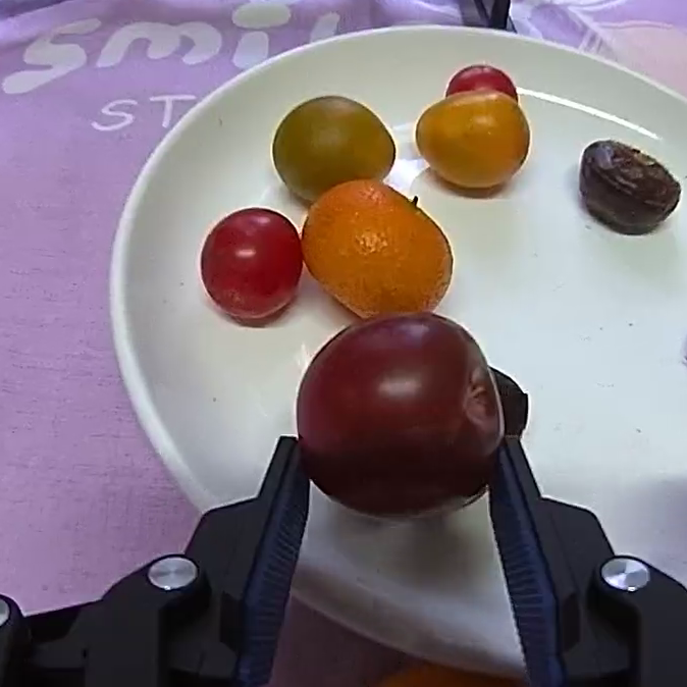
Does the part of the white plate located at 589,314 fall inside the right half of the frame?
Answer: yes
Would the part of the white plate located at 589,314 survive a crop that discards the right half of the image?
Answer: no
